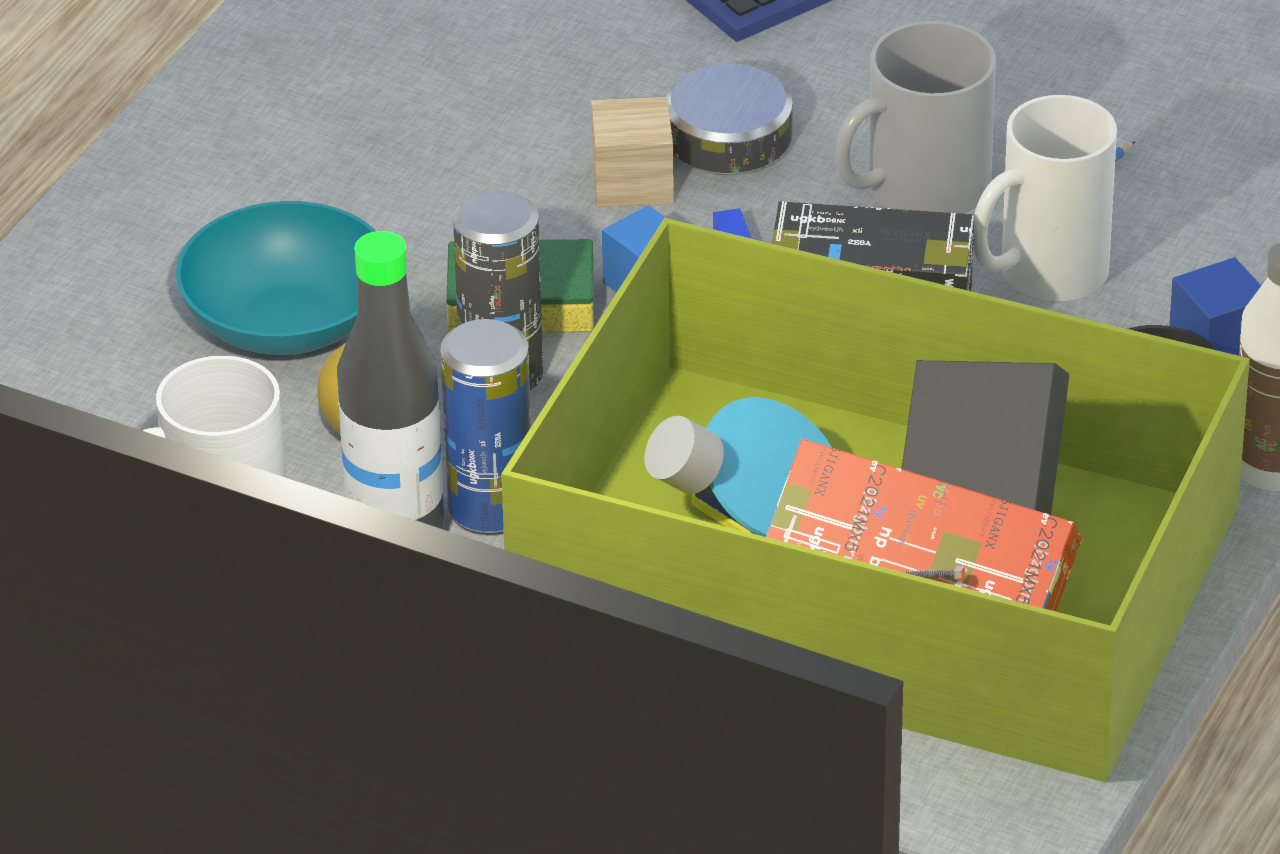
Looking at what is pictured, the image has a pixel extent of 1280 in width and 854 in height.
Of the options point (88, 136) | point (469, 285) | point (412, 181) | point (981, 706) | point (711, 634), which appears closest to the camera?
point (711, 634)

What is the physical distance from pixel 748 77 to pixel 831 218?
21.9cm

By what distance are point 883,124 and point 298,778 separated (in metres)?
0.842

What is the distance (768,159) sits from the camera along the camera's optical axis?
3644 millimetres

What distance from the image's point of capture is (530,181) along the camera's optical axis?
11.957 feet

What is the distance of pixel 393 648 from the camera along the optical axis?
2.810 meters

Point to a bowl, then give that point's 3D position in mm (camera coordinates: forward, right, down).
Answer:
(274, 276), at (3564, -237, -98)

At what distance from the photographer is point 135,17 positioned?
4.838 m

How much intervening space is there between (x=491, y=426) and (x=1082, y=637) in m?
0.404

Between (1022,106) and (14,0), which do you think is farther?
(14,0)

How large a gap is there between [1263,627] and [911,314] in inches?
36.13

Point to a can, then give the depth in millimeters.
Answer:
(729,119), 3636 millimeters

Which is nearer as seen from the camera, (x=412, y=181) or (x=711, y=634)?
(x=711, y=634)

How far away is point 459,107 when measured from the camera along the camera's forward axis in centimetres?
370.7

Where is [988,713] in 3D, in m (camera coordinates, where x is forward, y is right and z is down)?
(3.208, 0.204, 0.167)

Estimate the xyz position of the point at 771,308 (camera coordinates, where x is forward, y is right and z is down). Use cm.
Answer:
(342.8, 8.2, -7.4)

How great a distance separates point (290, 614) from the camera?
283.1 centimetres

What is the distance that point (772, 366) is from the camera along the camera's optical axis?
3459 mm

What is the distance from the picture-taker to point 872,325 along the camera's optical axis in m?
3.405
